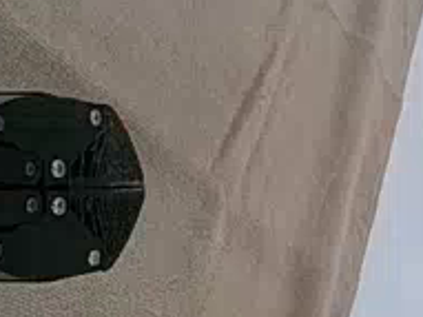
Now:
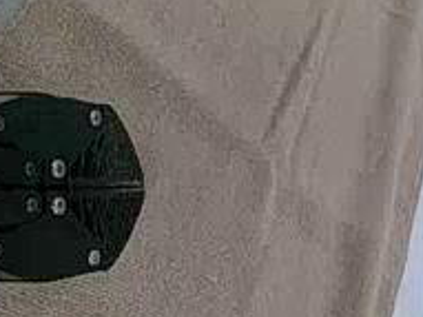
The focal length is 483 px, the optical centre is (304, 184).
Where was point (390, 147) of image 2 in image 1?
[345, 170]
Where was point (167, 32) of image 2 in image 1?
[113, 58]
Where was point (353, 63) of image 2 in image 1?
[309, 86]
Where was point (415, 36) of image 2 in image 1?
[373, 59]
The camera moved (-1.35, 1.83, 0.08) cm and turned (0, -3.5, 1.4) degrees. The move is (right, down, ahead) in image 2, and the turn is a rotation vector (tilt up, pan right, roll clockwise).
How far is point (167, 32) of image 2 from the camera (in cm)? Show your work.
Same point in image 1: (113, 58)
Lens distortion: small
Without the rotation = (113, 58) rotated by (0, 3.5, -1.4) degrees = (143, 65)
Shift in y = 65 - 32 = 33 px
Pixels from centre = 65 - 184 = -119 px
Depth = (focal length * move down - pixels from centre * move ahead) / shift = (483 * 1.83 - (-119) * 0.08) / 33 = (883.89 - (-9.52)) / 33 = 893.41 / 33 = 27.1 cm
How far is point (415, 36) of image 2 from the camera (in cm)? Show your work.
Same point in image 1: (373, 59)
Lens distortion: small
Without the rotation = (373, 59) rotated by (0, 3.5, -1.4) degrees = (400, 56)
Shift in y = 56 - 36 = 20 px
Pixels from centre = 56 - 184 = -128 px
Depth = (focal length * move down - pixels from centre * move ahead) / shift = (483 * 1.83 - (-128) * 0.08) / 20 = (883.89 - (-10.24)) / 20 = 894.13 / 20 = 44.7 cm
